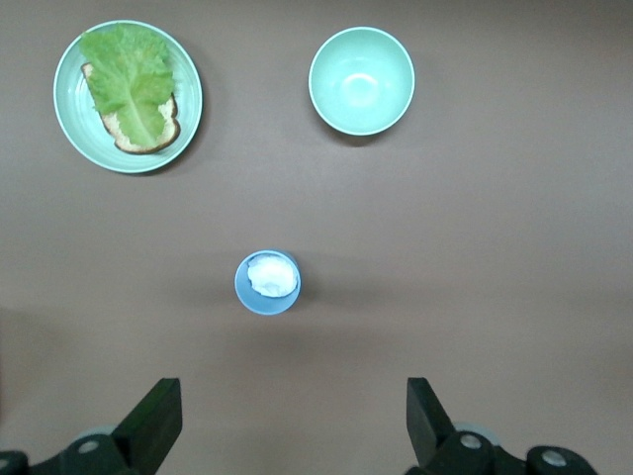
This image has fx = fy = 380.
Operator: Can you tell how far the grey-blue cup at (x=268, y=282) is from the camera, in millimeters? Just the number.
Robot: 562
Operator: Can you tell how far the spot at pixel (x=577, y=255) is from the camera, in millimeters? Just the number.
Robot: 569
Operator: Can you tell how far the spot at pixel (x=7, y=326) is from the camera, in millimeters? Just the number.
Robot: 575
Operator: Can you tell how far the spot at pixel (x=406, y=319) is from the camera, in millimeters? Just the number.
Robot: 579
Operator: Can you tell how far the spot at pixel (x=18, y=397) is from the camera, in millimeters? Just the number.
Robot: 589
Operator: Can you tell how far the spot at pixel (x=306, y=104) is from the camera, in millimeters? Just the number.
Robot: 541
